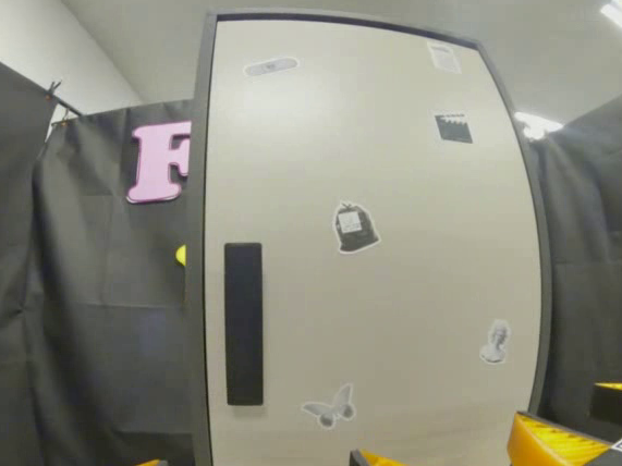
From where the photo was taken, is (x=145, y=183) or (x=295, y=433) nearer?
(x=295, y=433)

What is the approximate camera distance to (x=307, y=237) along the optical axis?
0.314m

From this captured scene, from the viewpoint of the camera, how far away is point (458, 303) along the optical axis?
320 millimetres

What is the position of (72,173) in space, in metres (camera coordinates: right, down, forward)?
(-0.771, -0.256, 0.948)

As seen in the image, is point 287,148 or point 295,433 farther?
point 287,148

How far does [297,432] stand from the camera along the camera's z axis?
0.894ft

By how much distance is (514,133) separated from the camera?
1.217 ft

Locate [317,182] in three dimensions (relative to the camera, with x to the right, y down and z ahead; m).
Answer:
(0.007, -0.055, 0.328)

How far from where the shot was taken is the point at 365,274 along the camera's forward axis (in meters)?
0.313

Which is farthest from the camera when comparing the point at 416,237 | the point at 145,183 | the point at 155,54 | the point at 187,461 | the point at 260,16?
the point at 155,54

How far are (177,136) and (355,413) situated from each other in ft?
3.513

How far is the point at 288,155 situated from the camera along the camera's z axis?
1.087 feet

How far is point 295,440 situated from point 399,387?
0.114 metres

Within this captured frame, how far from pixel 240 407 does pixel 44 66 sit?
2.094 meters

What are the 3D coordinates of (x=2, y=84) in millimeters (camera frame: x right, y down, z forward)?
(-957, -630, 710)

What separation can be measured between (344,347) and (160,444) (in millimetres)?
782

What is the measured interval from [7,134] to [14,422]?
1.003 meters

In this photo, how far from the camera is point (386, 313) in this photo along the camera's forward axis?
308mm

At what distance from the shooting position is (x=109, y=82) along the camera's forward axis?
2.075m

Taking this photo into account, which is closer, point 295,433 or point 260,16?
point 295,433

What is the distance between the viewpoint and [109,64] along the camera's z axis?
2.078 metres

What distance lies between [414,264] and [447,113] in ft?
0.696

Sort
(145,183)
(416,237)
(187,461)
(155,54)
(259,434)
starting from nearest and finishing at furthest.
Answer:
(259,434), (416,237), (187,461), (145,183), (155,54)
